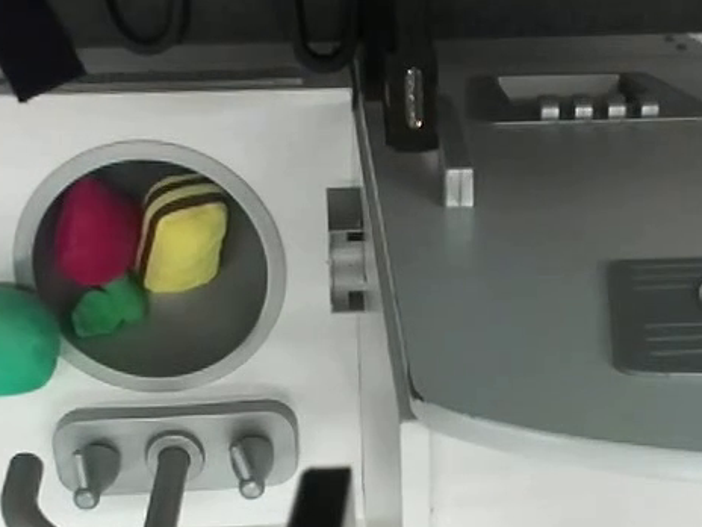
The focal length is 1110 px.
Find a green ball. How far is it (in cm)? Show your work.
Pixel: (2, 324)
Edges: (6, 285), (6, 394)
Size in pixels = 394 − 285 = 109 px
Physical size ≈ 6.5 cm
Depth = focal length × physical size / size in pixels = 1110 × 6.5 / 109 = 66.2 cm
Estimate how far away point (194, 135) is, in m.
0.658
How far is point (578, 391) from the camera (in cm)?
31.1
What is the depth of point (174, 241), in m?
0.693
